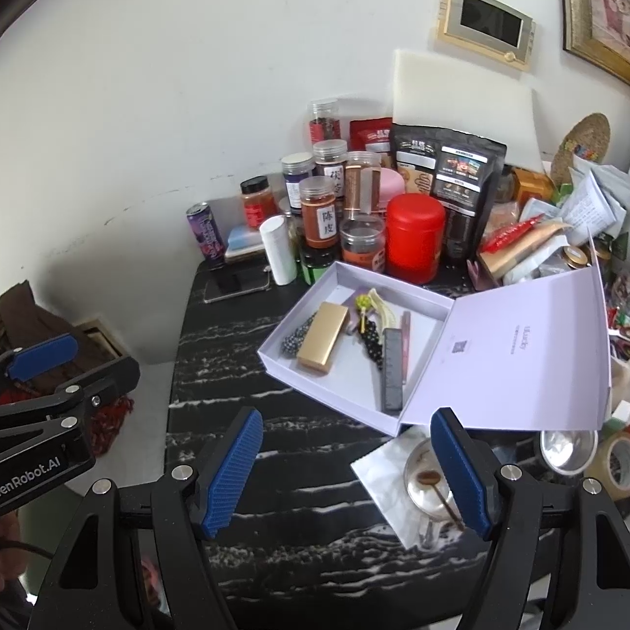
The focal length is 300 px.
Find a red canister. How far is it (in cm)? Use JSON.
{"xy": [414, 237], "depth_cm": 46.6}
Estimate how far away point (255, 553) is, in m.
0.289
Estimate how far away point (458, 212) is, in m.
0.486
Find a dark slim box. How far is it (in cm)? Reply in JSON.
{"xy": [392, 371], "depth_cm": 40.1}
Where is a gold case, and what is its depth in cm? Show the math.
Position in the image: (321, 338)
Endpoints: (309, 370), (334, 303)
Apparent size = sqrt((334 - 309)^2 + (370 - 303)^2) = 72 px
Real size ≈ 10.7 cm
Distance = focal length * real size / apparent size = 300 * 10.7 / 72 = 44.6 cm
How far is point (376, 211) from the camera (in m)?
0.466
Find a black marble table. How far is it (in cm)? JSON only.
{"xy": [294, 544], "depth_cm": 29.7}
